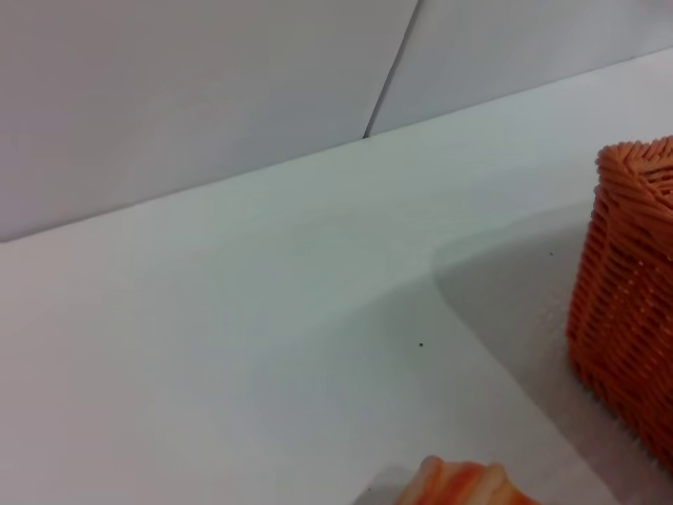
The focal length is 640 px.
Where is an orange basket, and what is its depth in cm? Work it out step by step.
Position in the image: (620, 320)
Opposite edges: (619, 144), (619, 416)
Size in the image = 416 - 144 = 272 px
True size ≈ 11.4 cm
Distance = focal length * true size / size in the image = 640 * 11.4 / 272 = 26.8 cm
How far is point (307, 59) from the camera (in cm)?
29.8
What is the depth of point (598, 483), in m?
0.254
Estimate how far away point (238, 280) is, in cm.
27.6
